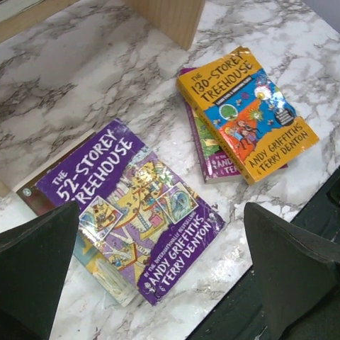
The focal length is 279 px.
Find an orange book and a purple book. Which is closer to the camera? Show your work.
Orange book: pixel (249, 113), depth ~ 42.0 cm
Purple book: pixel (136, 212), depth ~ 33.2 cm
Depths: 33.2 < 42.0
Closer to the camera: purple book
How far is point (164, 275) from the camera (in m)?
0.313
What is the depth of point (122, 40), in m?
0.488
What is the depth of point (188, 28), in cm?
47.1
